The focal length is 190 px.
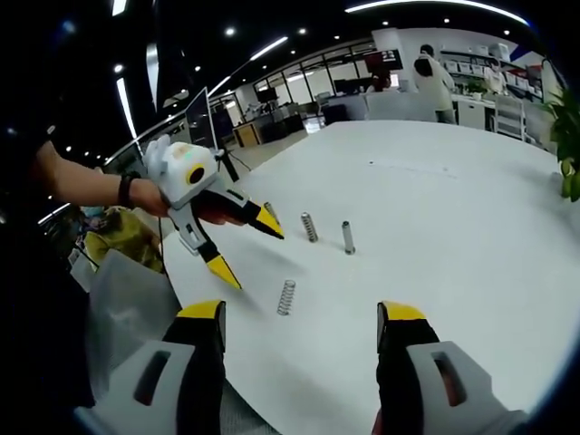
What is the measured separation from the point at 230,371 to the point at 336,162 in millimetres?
597

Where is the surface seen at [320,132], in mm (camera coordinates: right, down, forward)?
(124, -497, 991)

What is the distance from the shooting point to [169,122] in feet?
14.183

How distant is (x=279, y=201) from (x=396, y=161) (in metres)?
0.352

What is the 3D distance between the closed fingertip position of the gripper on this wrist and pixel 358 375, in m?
0.124

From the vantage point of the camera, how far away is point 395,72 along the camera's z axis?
208.0 centimetres

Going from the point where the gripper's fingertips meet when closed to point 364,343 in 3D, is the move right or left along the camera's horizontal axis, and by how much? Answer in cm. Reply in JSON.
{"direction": "right", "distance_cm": 7.2}

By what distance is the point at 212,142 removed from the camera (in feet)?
1.889

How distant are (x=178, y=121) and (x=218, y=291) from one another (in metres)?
6.268

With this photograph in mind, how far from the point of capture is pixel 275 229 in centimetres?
25.8

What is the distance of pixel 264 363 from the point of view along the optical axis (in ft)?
0.624

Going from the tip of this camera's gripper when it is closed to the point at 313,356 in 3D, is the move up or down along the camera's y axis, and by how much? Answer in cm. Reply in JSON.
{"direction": "down", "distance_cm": 9.7}

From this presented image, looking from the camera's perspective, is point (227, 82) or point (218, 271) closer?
point (218, 271)

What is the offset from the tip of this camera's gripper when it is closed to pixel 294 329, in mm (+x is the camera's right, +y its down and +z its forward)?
(-9, 78, 96)

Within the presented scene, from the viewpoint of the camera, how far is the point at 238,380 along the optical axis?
175mm

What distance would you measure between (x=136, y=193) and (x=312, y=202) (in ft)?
1.192

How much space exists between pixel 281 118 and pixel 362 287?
5365 mm

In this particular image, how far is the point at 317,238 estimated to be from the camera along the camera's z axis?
0.341 meters

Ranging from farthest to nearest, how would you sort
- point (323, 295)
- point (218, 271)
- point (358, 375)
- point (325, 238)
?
1. point (325, 238)
2. point (323, 295)
3. point (218, 271)
4. point (358, 375)

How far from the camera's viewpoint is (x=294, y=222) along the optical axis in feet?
1.320

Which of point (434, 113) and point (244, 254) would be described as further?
point (434, 113)

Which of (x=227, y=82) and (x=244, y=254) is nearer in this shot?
(x=244, y=254)

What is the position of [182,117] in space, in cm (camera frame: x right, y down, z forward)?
(-352.1, -317.9, 444.6)

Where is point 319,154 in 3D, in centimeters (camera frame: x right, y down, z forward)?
(8.0, -25.3, 69.2)

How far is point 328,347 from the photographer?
0.190 metres

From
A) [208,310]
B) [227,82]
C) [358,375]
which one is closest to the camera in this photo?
[208,310]

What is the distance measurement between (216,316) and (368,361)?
18.3 cm
